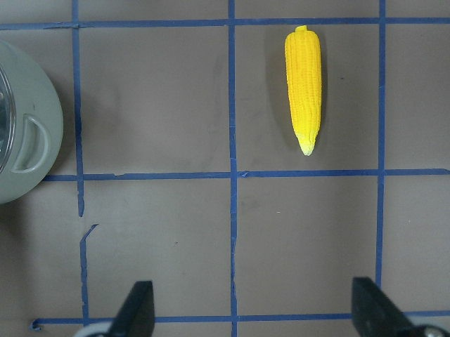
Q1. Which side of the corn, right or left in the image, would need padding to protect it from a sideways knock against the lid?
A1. left

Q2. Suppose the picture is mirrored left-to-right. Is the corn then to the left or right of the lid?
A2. left

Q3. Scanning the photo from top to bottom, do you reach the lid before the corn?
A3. no

